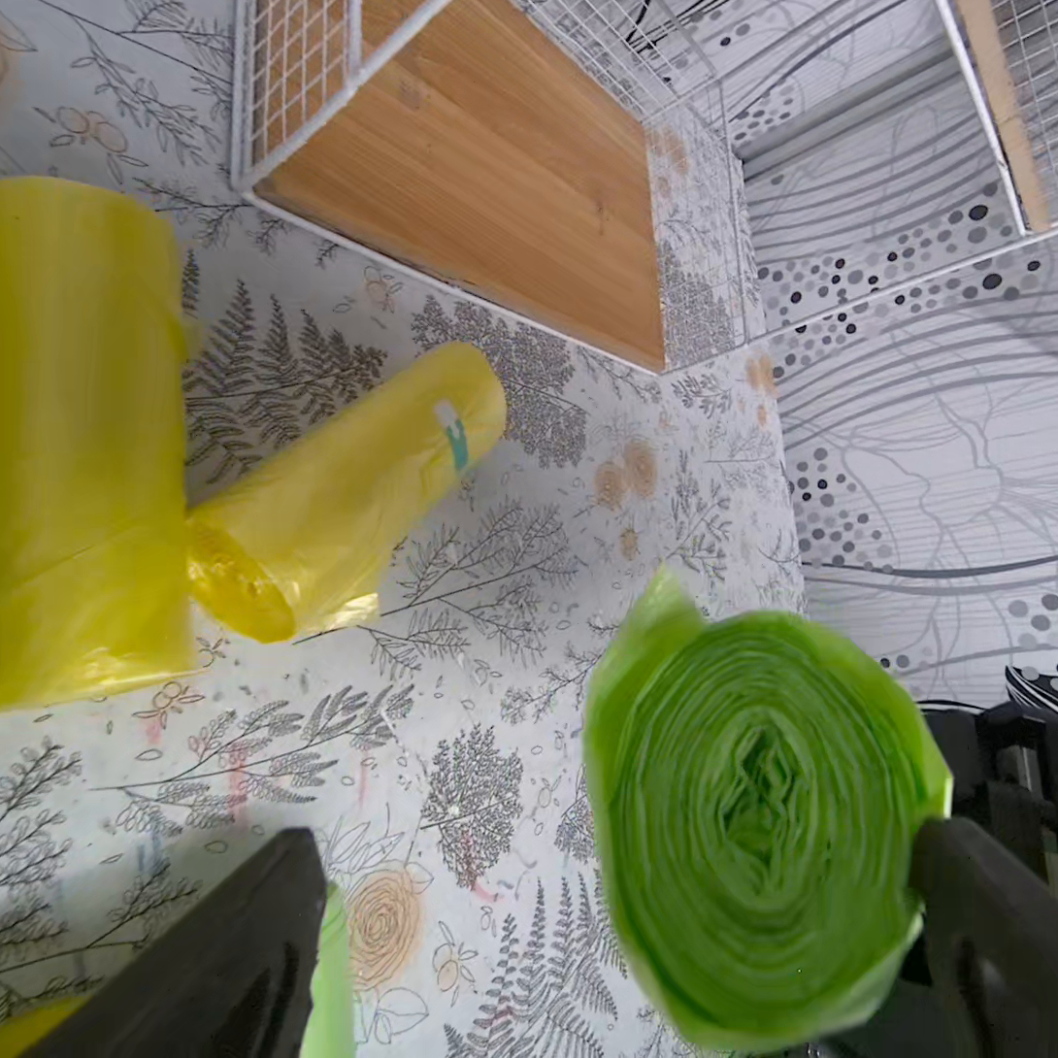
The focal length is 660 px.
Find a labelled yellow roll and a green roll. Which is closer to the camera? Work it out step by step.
Labelled yellow roll: pixel (294, 538), depth ≈ 20.9 cm
Green roll: pixel (760, 752), depth ≈ 9.8 cm
Comparison: 9.8 < 20.9
Answer: green roll
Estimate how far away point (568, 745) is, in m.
0.355
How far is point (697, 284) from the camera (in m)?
0.586
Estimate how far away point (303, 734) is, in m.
0.246
